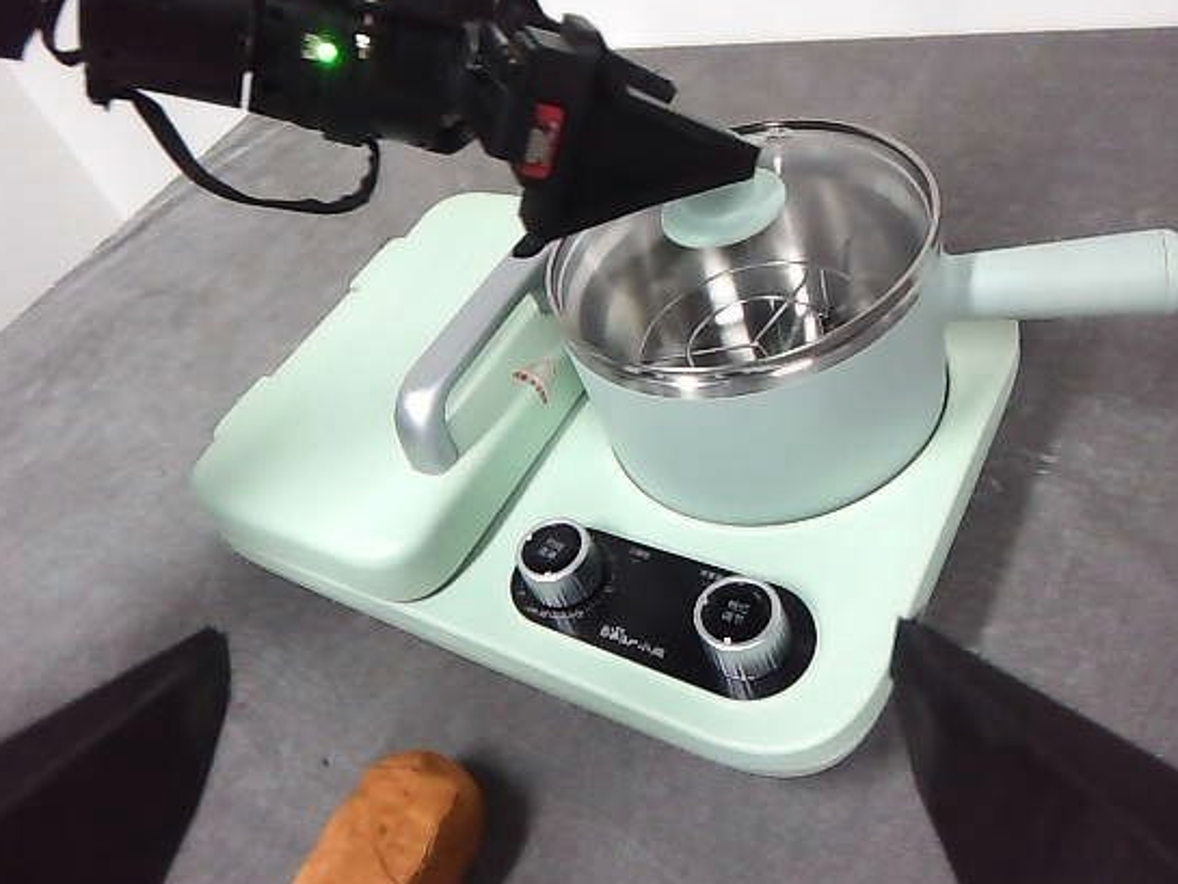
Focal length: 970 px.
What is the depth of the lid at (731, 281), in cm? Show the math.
True size ≈ 15.3 cm
Opposite edges: (595, 369), (919, 162)
Apparent size = √((919 - 595)² + (369 - 162)²) = 384 px
Distance from the camera = focal length · true size / apparent size = 970 · 15.3 / 384 = 38.6 cm
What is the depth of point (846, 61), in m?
0.739
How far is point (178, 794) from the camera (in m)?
0.108
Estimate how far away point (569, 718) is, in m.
0.435
